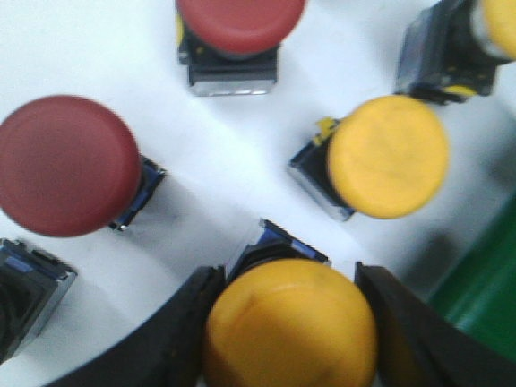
<question>Horizontally in the photo, is the path from the yellow button seen at (389,148) to the red button seen at (70,163) to the right or to the left?</question>
<answer>left</answer>
<question>Does the yellow button seen at (389,148) exceed the width that fits between gripper fingers opened to 2 cm? (Y/N)</question>
<answer>Y</answer>
